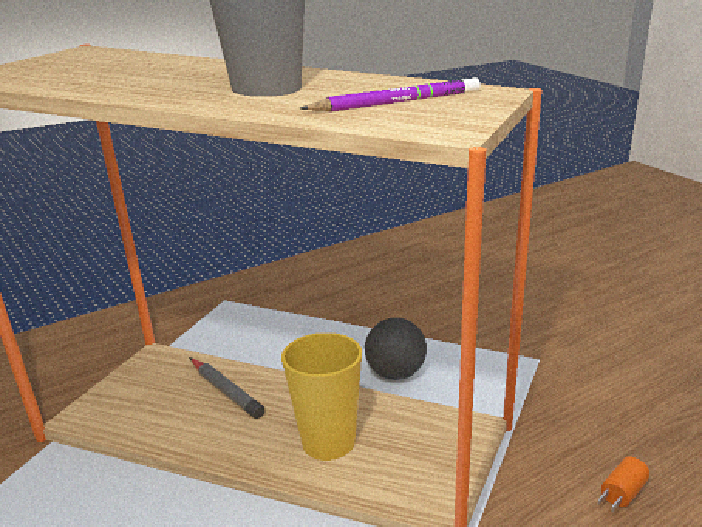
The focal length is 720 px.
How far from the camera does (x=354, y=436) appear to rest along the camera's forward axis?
2.167ft

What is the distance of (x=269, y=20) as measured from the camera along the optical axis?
0.508 metres

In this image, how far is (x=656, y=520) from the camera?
0.571 meters

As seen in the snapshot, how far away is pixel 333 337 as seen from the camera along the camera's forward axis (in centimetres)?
65.6

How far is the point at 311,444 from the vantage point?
0.644 metres

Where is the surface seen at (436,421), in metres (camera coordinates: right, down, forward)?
(0.083, 0.154, 0.691)

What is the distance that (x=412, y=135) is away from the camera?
44.6 centimetres

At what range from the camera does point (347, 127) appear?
1.517 feet

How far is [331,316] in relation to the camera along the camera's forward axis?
908 mm

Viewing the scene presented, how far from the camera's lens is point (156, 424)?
2.337ft
